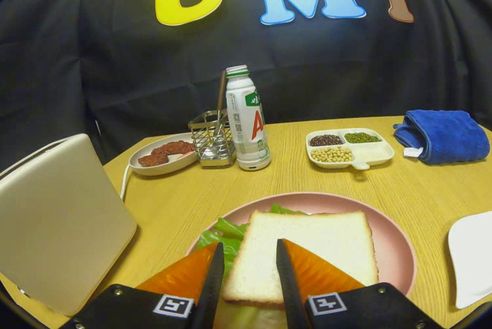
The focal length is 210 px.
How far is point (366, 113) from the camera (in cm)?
67.3
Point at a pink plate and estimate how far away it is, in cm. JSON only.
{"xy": [393, 247], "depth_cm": 15.3}
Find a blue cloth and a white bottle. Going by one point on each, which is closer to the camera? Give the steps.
Blue cloth: pixel (434, 126), depth ≈ 29.6 cm
White bottle: pixel (244, 109), depth ≈ 34.6 cm
Depths: 29.6 < 34.6
Closer: blue cloth
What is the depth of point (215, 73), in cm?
69.8
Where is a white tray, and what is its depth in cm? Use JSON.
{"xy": [369, 152], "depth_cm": 35.4}
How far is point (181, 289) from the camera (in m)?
0.08
